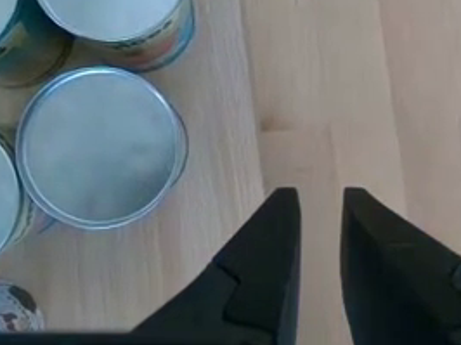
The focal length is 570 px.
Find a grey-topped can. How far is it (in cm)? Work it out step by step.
Position in the image: (99, 156)
Edge pixels: (40, 206), (156, 90)
Apparent size = √((156 − 40)² + (206 − 90)²) = 164 px
Physical size ≈ 6.9 cm
Distance from the camera = focal length × physical size / apparent size = 570 × 6.9 / 164 = 24.0 cm
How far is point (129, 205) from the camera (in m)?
0.240
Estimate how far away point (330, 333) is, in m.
0.386
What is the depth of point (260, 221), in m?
0.085
